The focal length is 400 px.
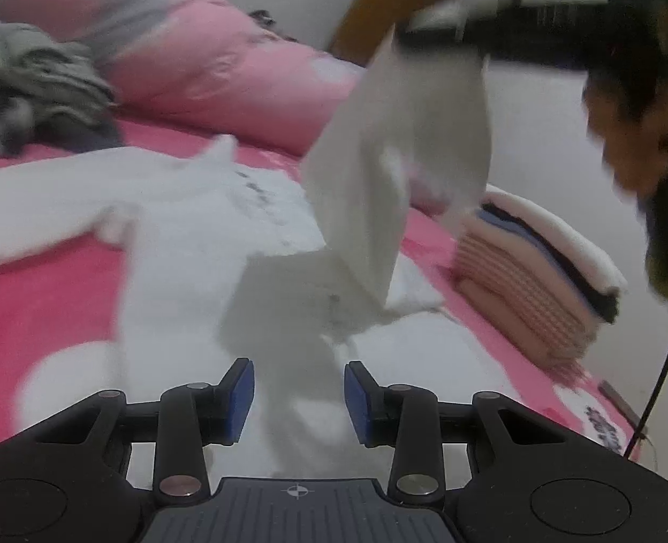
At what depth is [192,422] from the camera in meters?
0.082

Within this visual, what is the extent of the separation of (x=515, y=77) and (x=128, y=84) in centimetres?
193.3

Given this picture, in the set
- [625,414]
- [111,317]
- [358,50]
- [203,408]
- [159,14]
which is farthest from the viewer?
[358,50]

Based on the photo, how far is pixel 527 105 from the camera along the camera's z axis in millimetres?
1698

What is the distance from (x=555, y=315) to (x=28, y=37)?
0.797m

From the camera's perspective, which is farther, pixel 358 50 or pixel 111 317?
pixel 358 50

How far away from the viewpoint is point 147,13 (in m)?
0.455

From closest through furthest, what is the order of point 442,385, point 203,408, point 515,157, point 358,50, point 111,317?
point 203,408 → point 111,317 → point 442,385 → point 515,157 → point 358,50

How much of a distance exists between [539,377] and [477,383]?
0.762ft

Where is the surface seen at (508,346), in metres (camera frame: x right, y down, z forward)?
(0.276, 0.115, 0.584)

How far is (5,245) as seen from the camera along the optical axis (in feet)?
0.593

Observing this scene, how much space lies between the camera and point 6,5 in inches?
11.53

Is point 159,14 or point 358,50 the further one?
point 358,50

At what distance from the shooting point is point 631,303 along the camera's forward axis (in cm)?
117.0

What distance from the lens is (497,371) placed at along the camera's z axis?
419 mm

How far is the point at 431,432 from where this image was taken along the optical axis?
82 mm

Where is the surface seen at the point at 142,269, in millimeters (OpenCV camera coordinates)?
(-126, -2, 245)

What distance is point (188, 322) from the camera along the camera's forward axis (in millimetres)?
236

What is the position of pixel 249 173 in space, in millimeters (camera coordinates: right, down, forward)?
(-127, -149, 590)

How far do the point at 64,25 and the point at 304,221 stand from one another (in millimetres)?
450

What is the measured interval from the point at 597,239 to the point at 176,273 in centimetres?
156.9

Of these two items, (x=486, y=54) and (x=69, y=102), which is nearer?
(x=486, y=54)

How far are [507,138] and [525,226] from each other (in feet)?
4.637
